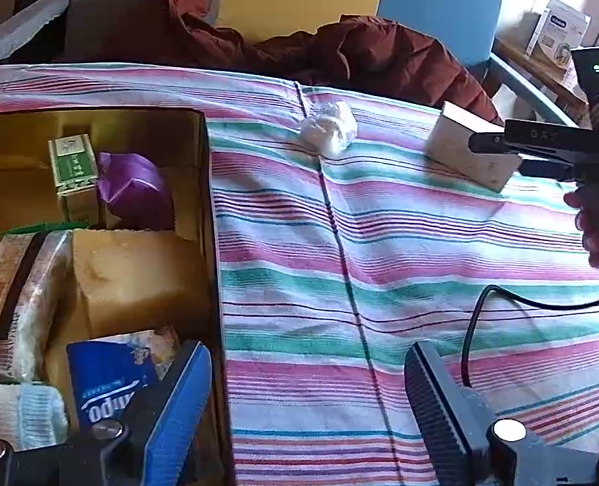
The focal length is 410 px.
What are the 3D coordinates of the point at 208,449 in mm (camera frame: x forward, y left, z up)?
(142, 35, -79)

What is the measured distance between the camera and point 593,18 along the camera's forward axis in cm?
122.7

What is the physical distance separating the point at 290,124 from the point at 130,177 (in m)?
0.206

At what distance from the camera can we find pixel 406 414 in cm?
20.0

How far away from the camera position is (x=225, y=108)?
1.250 ft

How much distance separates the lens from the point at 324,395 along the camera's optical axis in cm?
19.8

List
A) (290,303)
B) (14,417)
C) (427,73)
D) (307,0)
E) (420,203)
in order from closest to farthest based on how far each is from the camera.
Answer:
(14,417)
(290,303)
(420,203)
(427,73)
(307,0)

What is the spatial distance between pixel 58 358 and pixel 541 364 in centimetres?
29.5

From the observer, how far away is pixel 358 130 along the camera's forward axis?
416mm

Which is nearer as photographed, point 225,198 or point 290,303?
point 290,303

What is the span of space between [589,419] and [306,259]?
22.9 centimetres

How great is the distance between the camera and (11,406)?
0.116m

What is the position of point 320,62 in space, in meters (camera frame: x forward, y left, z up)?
(0.669, -0.035, 0.315)

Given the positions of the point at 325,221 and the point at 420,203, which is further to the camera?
the point at 420,203

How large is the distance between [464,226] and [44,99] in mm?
427

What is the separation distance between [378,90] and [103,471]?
69.4cm

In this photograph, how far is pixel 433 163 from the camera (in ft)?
1.343

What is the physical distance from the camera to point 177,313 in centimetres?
18.4

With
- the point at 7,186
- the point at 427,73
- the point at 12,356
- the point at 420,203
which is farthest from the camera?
the point at 427,73

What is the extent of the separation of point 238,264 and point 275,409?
9.5 cm

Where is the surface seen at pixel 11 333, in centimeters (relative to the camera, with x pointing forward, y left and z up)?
(14.9, 12.9, -4.1)

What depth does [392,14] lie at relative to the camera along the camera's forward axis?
2.945 ft
